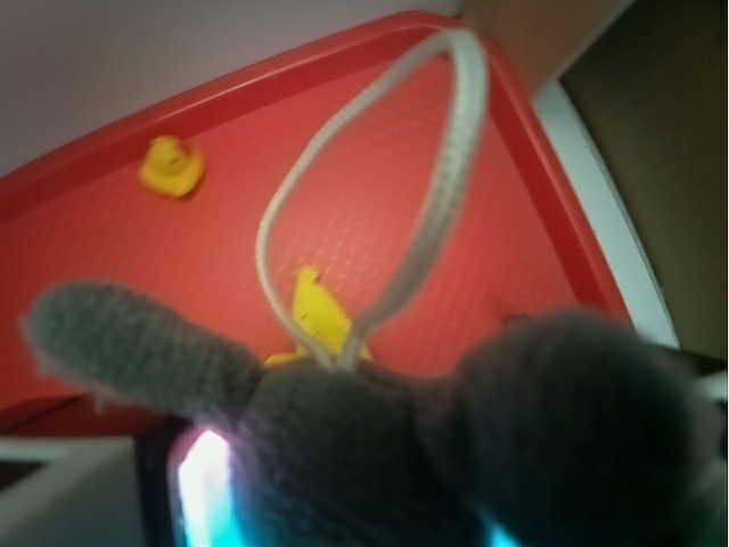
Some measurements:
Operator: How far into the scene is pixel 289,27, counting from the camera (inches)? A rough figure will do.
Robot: 8 inches
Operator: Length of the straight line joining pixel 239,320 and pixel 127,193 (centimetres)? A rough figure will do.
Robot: 10 centimetres
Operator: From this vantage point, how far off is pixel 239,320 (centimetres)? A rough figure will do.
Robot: 21 centimetres
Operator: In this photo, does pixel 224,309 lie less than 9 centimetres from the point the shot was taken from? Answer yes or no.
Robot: no
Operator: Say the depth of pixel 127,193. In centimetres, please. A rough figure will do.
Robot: 21 centimetres
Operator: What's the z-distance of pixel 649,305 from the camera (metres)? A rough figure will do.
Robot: 0.22 metres
